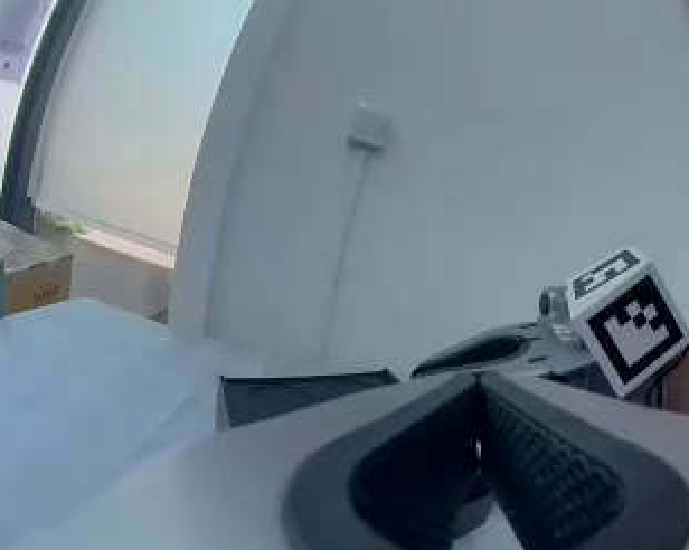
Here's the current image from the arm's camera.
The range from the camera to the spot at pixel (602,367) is 16.2 centimeters.
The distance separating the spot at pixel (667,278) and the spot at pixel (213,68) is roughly 176.4 centimeters.
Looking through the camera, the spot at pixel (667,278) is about 81.2 centimeters away.
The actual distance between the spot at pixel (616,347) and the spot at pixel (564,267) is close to 80.4 centimeters.
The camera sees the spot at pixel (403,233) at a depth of 81.9 centimeters.
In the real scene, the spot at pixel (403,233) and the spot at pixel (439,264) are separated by 12.2 centimeters, point to point.
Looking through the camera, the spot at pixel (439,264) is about 83.2 centimeters away.
